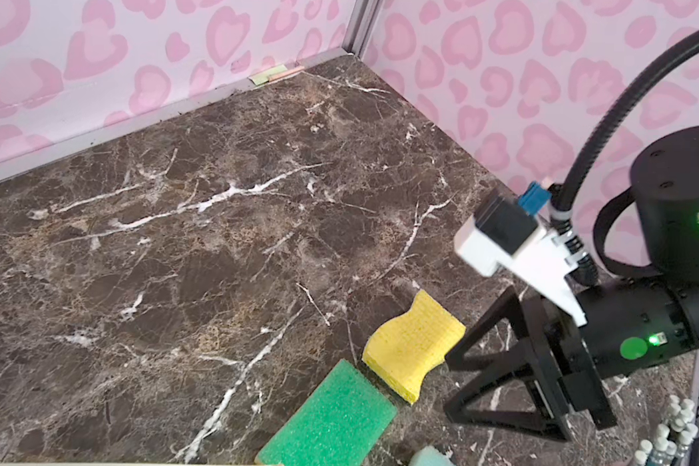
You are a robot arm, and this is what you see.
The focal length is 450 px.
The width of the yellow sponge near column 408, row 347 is 6.3 centimeters.
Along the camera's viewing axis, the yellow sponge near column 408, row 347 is 44.1 centimeters out.
